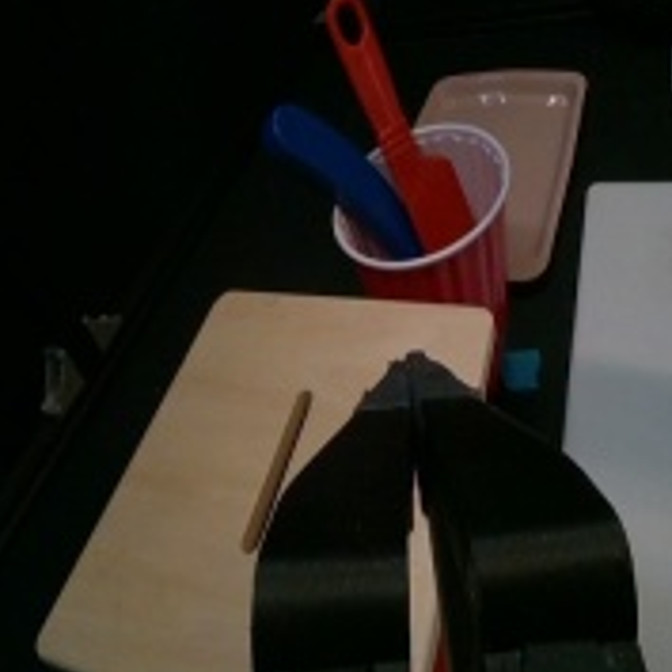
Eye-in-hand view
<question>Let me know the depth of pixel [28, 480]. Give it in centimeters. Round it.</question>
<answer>44 cm.</answer>
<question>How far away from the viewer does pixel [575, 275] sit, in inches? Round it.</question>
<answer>15 in.</answer>
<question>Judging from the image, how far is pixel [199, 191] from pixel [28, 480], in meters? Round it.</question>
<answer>0.24 m.</answer>
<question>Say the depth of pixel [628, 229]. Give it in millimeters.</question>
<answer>397 mm.</answer>
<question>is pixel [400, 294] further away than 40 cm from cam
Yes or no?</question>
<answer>No.</answer>
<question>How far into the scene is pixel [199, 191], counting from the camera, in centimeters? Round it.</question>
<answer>58 cm.</answer>
